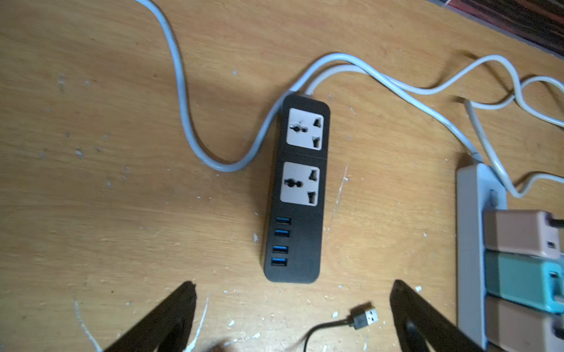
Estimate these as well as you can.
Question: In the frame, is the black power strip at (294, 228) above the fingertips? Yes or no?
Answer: Yes

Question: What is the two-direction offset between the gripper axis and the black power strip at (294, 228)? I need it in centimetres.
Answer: right: 0.5; down: 2.5

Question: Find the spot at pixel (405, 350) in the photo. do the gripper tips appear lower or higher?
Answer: Higher

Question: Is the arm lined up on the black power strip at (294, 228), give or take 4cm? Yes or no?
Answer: Yes

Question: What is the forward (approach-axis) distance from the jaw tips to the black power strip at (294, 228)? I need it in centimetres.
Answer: 7.1

